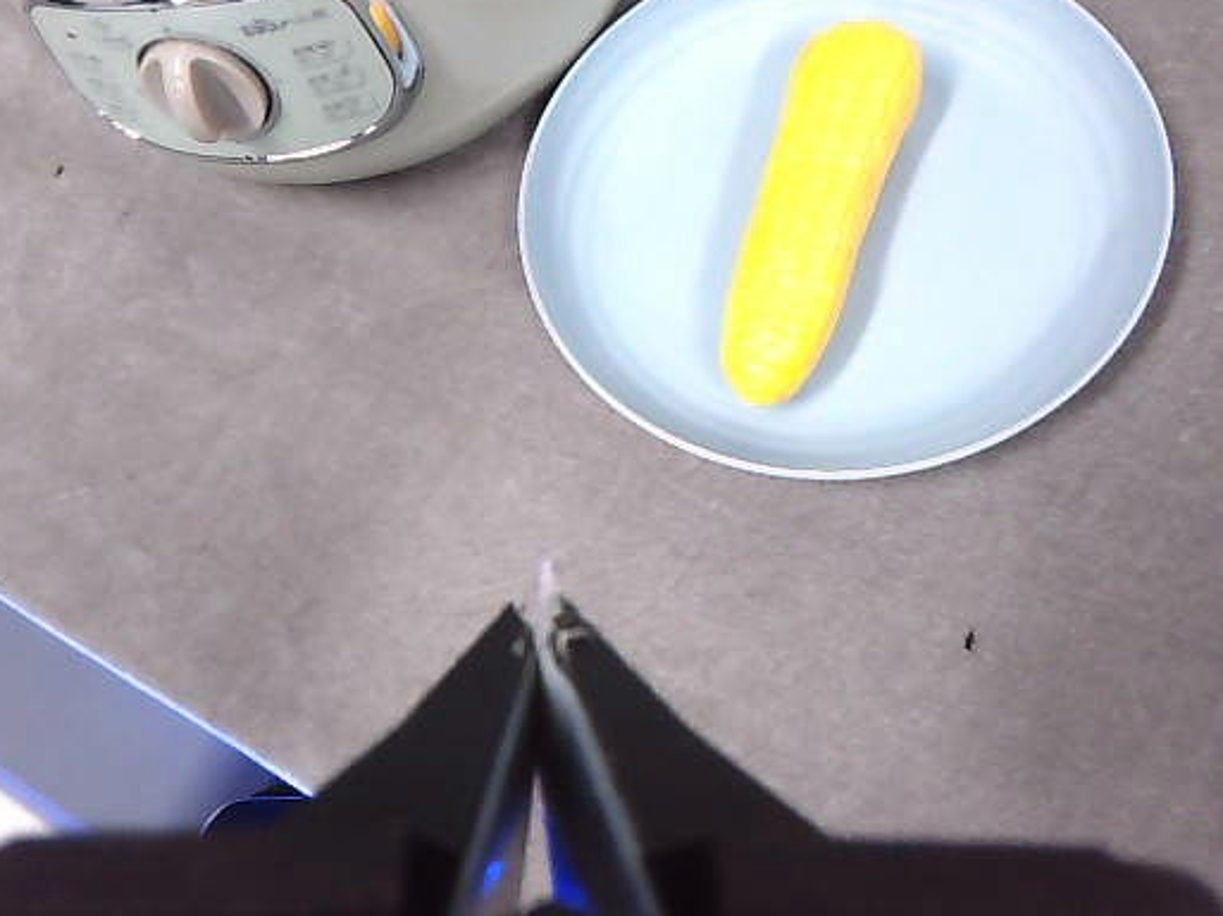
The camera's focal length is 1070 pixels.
The corn seen at (x=821, y=206) has a width of four centimetres.
At its longest, the corn seen at (x=821, y=206) measures roughly thirteen centimetres.
The estimated depth of the corn seen at (x=821, y=206) from the camera is thirty-three centimetres.
Seen from the camera, the plate seen at (x=1050, y=256) lies at a depth of thirty-four centimetres.
